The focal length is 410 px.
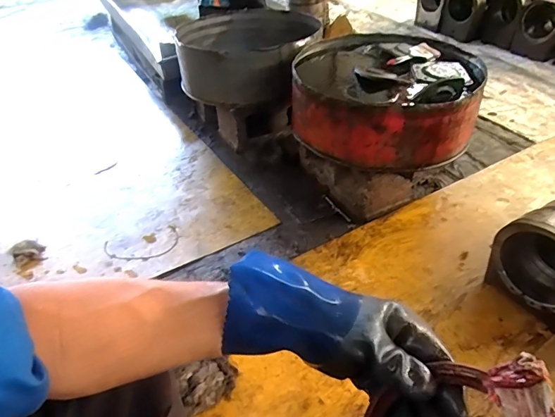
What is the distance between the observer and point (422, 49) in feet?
3.959

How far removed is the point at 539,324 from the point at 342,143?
0.624 meters

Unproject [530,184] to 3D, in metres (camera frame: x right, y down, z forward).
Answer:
(0.809, -0.078, 1.314)

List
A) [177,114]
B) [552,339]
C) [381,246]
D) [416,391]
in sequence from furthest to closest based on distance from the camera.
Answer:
[177,114], [381,246], [552,339], [416,391]

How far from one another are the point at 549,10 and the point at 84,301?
240.5cm

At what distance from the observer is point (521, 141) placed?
4.943 ft

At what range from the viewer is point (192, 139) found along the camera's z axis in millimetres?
1511

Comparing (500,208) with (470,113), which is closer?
(470,113)

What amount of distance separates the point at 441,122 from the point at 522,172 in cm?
53.7

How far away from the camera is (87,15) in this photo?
2.027 meters

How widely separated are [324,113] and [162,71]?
83.7 centimetres

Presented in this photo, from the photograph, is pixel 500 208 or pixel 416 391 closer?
pixel 416 391

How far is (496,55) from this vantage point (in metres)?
2.040

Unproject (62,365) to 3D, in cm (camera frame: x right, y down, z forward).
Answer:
(-17.1, 12.5, 32.7)

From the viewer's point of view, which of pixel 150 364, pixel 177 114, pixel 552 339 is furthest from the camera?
pixel 177 114

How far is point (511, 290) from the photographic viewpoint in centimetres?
97.3

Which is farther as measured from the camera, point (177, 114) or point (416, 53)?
point (177, 114)

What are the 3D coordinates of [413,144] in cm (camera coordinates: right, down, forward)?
(34.4, -16.3, 103.8)

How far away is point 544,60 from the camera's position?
1.982 meters

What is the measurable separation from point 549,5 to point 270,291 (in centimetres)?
231.7

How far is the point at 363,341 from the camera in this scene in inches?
12.82

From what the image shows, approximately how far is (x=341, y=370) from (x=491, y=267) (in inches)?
32.49

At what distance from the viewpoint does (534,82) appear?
185.6 cm
